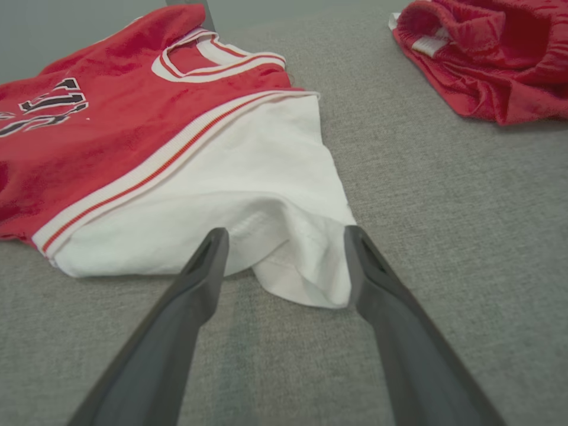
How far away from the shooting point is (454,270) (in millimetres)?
116

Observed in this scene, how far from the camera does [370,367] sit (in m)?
0.10

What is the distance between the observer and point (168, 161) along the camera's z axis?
0.15 m

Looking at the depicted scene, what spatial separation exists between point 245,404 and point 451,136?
15.8 cm

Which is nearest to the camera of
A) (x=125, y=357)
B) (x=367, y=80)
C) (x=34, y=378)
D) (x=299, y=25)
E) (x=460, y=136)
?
(x=125, y=357)

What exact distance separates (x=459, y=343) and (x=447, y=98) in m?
0.14

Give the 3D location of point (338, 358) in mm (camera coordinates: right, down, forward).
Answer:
(19, 52, 104)

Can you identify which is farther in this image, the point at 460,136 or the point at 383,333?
the point at 460,136

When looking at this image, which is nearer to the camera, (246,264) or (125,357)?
(125,357)

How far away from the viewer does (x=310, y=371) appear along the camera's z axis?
0.338 feet

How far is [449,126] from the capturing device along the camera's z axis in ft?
0.53

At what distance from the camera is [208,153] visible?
15.5 centimetres

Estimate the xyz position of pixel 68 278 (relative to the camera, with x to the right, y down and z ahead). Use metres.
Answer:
(-0.102, 0.031, 0.133)

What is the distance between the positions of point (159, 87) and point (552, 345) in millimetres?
262

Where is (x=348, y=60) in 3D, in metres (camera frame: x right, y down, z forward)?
(0.048, -0.115, 0.219)

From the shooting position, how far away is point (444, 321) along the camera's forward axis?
107mm

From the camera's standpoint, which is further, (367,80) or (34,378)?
(367,80)

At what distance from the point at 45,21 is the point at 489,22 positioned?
2.351 ft

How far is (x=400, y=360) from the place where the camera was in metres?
0.07

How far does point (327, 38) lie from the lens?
252mm

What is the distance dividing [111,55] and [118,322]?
25.4cm

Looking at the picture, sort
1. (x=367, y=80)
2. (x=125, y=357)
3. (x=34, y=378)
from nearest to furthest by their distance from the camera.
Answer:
1. (x=125, y=357)
2. (x=34, y=378)
3. (x=367, y=80)

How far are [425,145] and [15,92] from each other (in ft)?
1.18
